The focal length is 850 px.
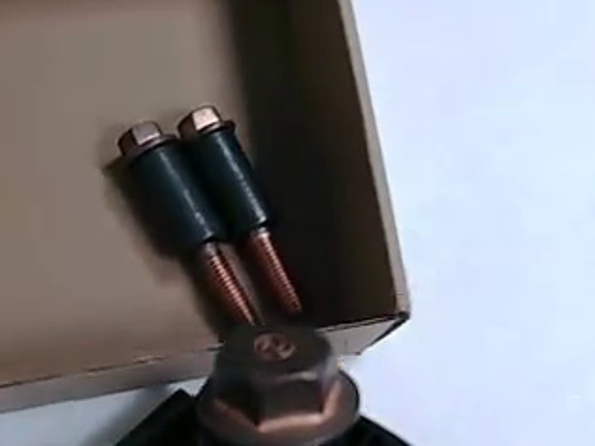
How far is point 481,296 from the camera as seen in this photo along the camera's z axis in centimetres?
31.7

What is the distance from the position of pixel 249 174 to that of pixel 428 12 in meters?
0.11

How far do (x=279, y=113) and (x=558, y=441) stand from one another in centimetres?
16.0

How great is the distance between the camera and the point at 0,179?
30.5 centimetres

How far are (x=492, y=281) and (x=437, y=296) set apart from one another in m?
0.02

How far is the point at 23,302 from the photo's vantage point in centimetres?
29.0

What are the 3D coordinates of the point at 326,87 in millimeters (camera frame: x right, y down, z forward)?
(10, -46, 296)

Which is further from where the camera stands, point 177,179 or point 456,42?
point 456,42

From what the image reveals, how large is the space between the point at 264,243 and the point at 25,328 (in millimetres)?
86

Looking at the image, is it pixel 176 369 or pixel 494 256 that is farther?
pixel 494 256

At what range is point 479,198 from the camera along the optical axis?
331 millimetres

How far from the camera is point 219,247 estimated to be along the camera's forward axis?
299 mm

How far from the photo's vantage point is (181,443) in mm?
120

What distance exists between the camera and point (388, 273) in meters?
0.26

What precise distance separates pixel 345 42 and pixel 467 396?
13.1 centimetres

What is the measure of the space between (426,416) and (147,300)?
0.11 meters

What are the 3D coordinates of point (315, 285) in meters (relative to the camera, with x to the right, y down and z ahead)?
(0.006, 0.022, 0.304)

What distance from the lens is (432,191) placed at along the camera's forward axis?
0.33 m

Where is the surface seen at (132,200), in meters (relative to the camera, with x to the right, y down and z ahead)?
(-0.059, -0.008, 0.308)

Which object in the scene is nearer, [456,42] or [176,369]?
[176,369]

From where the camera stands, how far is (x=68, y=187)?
30.7 cm
